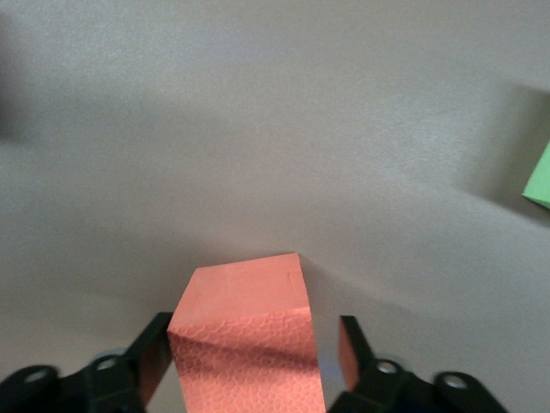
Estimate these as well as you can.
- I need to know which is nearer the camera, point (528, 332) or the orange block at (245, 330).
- The orange block at (245, 330).
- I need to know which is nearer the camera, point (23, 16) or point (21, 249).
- Point (23, 16).
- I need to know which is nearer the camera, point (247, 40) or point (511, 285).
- Point (247, 40).
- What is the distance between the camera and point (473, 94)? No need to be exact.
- 0.17 metres.
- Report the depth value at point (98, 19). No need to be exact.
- 0.16 metres.
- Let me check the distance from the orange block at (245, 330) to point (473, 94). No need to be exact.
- 0.16 metres.
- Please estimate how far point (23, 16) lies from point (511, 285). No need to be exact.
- 0.30 metres.
